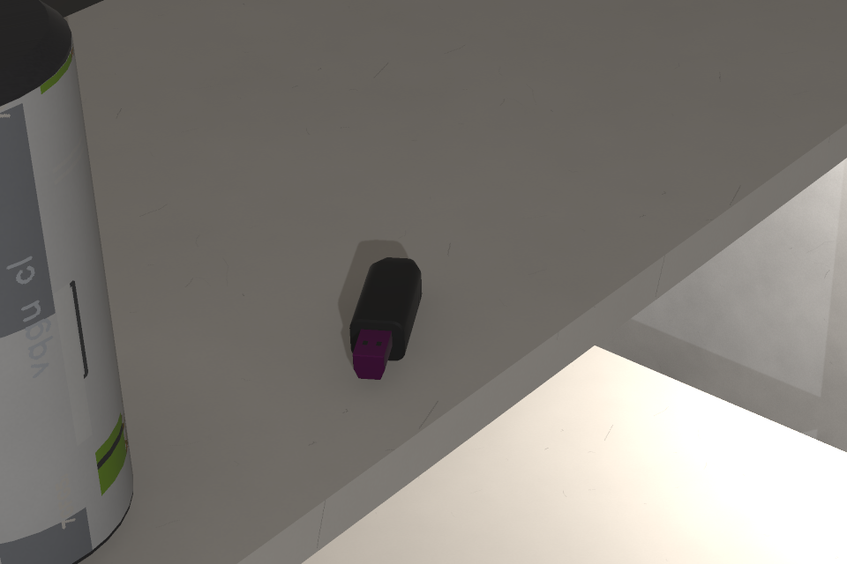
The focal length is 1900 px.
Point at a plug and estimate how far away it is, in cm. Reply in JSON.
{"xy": [385, 315], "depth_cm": 48.6}
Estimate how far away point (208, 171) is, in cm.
58.0
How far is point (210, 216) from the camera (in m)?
0.556
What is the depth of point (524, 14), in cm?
67.1
